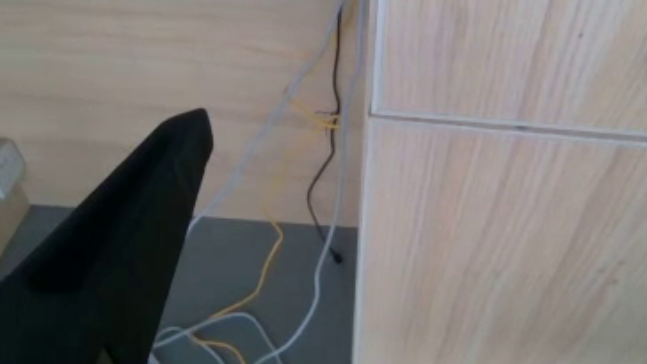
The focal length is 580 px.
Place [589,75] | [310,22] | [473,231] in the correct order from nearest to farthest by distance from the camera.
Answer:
[589,75] < [473,231] < [310,22]

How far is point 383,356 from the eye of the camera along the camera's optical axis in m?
0.649

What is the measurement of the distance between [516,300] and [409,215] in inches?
6.23

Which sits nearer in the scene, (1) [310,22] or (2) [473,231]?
(2) [473,231]

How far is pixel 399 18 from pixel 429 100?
62 millimetres

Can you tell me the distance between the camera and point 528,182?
1.324 feet

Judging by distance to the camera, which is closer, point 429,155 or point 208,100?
point 429,155

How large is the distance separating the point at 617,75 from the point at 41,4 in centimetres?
93.2

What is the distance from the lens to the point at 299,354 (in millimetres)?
1161

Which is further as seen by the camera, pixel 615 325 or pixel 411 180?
pixel 615 325

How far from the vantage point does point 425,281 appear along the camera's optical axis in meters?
0.520

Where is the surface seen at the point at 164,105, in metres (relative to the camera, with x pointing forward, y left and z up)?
(1.128, 0.279, 0.134)

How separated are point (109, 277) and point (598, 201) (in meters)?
0.389

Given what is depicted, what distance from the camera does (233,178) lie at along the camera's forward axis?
1.253 meters

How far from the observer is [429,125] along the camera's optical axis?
1.215ft

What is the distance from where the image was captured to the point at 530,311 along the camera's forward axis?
1.778ft

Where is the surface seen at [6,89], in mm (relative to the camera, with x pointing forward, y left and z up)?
(1158, 558, 165)

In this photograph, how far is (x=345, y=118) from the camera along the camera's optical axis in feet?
3.532

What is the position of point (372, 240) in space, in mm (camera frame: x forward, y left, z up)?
(480, -40, -48)

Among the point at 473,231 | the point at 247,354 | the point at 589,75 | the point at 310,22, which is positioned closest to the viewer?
the point at 589,75

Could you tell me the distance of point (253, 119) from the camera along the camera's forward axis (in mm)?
1118

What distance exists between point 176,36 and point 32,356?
978 mm

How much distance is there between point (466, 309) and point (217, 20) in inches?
24.71
